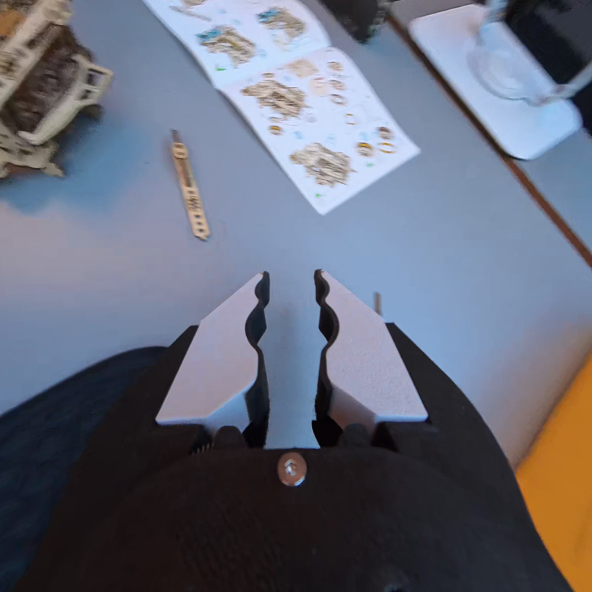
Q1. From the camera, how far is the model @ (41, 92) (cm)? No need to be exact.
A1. 14cm or so.

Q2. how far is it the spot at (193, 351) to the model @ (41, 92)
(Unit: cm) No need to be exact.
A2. Approximately 18cm.

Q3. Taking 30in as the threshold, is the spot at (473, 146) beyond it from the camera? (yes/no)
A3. no

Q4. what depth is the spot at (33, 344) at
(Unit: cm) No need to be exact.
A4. Estimated at 15cm.

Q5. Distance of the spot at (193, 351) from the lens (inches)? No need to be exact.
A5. I'd estimate 3in.

